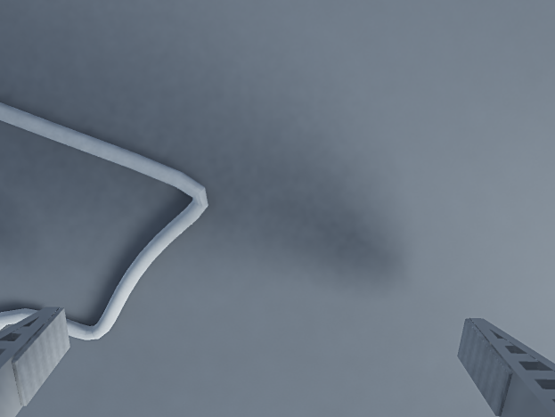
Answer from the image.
Quick one: the spot at (149, 235) or the spot at (299, 20), which is farther out from the camera?
the spot at (149, 235)
how far the spot at (194, 146) from the spot at (158, 396)
Measure in m. No need to be exact.
approx. 0.09 metres
the depth at the spot at (545, 258) in m? No need to be exact.
approx. 0.12 metres
What distance separates the spot at (10, 323) from the camera in m? No need to be exact.
approx. 0.13 metres
From this vantage point, how far off is the spot at (194, 146) in m? No need to be exact.
approx. 0.11 metres
Which is at less depth: the spot at (226, 200) or the spot at (158, 396)?
the spot at (226, 200)
What's the straight distance from the spot at (545, 258) over to the spot at (226, 200) in m? No need to be exact.
approx. 0.10 metres
need distance the spot at (149, 235) to the spot at (299, 20)
Measure in m. No need to be exact.
approx. 0.07 metres
